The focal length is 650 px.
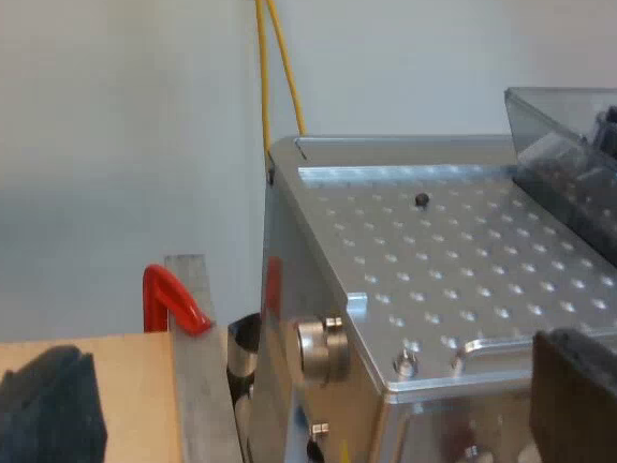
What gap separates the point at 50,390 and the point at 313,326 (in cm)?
23.7

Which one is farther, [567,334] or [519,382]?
[519,382]

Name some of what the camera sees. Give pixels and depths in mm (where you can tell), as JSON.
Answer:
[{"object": "round knob", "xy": [323, 348], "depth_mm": 324}, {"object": "grey rail", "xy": [205, 374], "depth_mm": 632}, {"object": "clear bean hopper", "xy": [585, 170]}, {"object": "espresso machine", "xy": [436, 278], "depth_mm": 326}]

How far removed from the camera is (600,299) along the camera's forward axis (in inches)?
12.59

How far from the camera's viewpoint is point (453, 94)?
3.358ft

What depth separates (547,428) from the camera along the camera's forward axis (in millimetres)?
114

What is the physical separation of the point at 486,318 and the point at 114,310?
84.6 cm

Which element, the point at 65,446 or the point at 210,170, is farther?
the point at 210,170

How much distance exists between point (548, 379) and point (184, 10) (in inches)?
32.55

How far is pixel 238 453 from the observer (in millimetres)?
553

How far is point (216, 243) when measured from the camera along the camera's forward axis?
103.2cm

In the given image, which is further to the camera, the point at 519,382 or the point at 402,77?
the point at 402,77

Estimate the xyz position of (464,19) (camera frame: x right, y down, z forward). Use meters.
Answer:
(0.226, -0.308, 0.958)

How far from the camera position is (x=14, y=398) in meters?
0.095

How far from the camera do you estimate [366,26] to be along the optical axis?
0.919 metres

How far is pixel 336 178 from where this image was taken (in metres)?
0.414

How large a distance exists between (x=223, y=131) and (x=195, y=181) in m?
0.090

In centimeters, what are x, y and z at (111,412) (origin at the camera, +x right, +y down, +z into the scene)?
(-19.4, 17.8, 64.1)
